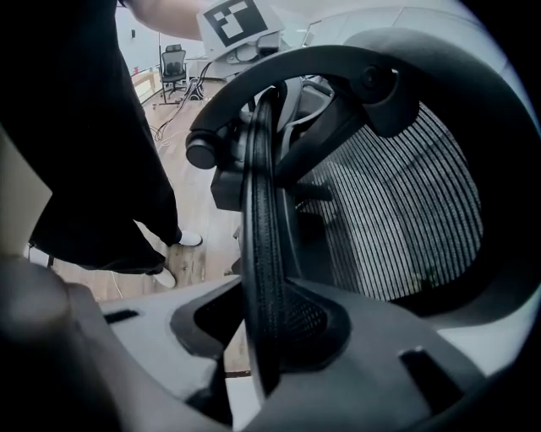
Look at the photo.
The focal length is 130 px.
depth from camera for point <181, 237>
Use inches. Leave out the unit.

33.0

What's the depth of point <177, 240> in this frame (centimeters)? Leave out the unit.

81.1

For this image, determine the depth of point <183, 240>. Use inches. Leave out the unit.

33.2

